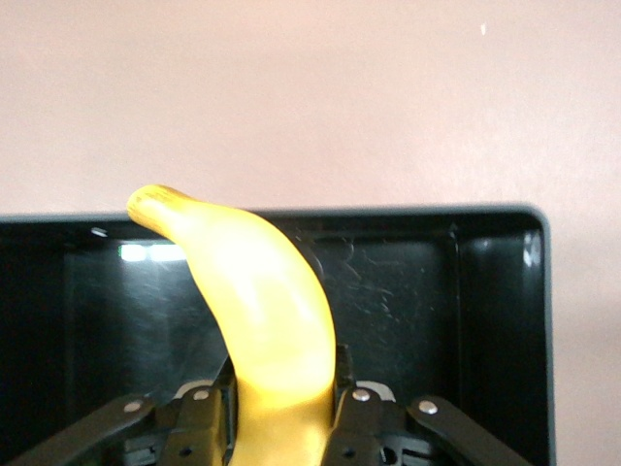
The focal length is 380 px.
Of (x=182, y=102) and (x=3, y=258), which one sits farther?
(x=182, y=102)

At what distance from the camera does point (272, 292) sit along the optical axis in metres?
0.119

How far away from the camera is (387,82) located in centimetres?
28.7

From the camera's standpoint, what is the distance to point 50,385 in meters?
0.270

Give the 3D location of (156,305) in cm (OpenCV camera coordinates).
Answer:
(-11.9, 5.2, 28.5)

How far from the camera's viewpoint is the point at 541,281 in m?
0.201

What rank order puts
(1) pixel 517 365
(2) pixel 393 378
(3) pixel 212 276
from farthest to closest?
(2) pixel 393 378 > (1) pixel 517 365 > (3) pixel 212 276

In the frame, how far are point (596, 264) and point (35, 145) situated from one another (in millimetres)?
441

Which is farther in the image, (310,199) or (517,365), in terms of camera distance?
(310,199)

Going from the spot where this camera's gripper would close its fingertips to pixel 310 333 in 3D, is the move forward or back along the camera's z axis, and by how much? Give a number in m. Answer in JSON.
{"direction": "back", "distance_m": 0.043}

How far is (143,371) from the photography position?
284 millimetres

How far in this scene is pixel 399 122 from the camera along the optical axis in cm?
28.6

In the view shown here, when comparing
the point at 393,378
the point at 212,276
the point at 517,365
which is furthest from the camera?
the point at 393,378

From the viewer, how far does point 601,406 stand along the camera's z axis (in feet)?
0.911

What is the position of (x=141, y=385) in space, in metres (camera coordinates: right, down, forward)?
(-0.131, 0.113, 0.284)

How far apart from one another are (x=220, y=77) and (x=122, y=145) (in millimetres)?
93

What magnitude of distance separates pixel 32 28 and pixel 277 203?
0.778 feet

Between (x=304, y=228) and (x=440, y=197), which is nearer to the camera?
(x=304, y=228)

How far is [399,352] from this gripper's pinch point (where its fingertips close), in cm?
13.9

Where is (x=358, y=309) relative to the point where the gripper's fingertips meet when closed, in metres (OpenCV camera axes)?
(0.044, -0.009, 0.117)

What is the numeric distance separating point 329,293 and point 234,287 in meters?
0.168

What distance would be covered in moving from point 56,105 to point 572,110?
1.308 feet

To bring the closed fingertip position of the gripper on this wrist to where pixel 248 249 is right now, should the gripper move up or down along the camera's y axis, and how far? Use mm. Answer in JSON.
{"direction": "up", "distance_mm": 58}

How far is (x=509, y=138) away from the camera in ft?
0.930

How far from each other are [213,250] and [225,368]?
0.047 meters

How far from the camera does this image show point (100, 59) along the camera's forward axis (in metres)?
0.292

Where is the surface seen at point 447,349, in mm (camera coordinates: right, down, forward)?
(100, 83, 279)
